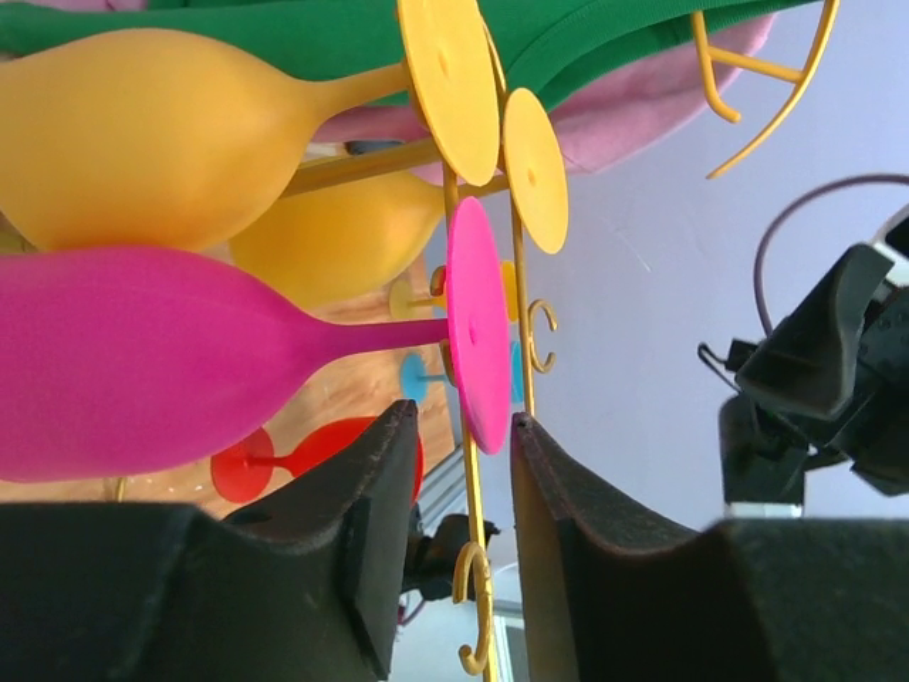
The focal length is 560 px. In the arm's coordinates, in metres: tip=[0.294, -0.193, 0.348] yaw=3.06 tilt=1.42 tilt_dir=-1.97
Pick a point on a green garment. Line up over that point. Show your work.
Green garment: at (557, 46)
Spot straight below the gripper: (460, 415)
Gap right in the picture ≈ 0.109 m
Gap up in the picture ≈ 0.244 m
Picture right, in the arm's axes = (cos(yaw), sin(yaw)) = (cos(3.06), sin(3.06)) = (-0.997, 0.082)
Picture up, in the arm's axes = (-sin(yaw), cos(yaw)) = (-0.082, -0.997)
Move = gap right * picture right + gap up * picture up = 0.109 * (-0.997, 0.082) + 0.244 * (-0.082, -0.997) = (-0.129, -0.234) m
New position = tip + move = (0.294, -0.193) + (-0.129, -0.234) = (0.165, -0.427) m
Length of the move = sqrt((-0.129)^2 + (-0.234)^2) = 0.267 m
Lined up before moving (within 0.02 m)? 0.267 >= 0.02, so no
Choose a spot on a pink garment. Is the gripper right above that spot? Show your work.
Pink garment: at (648, 98)
Spot straight below the gripper: (460, 415)
Gap right in the picture ≈ 0.178 m
Gap up in the picture ≈ 0.249 m
Picture right, in the arm's axes = (cos(yaw), sin(yaw)) = (cos(3.06), sin(3.06)) = (-0.997, 0.082)
Picture up, in the arm's axes = (-sin(yaw), cos(yaw)) = (-0.082, -0.997)
Move = gap right * picture right + gap up * picture up = 0.178 * (-0.997, 0.082) + 0.249 * (-0.082, -0.997) = (-0.198, -0.234) m
New position = tip + move = (0.294, -0.193) + (-0.198, -0.234) = (0.096, -0.427) m
Length of the move = sqrt((-0.198)^2 + (-0.234)^2) = 0.307 m
Lined up (within 0.02 m)? 0.307 >= 0.02, so no
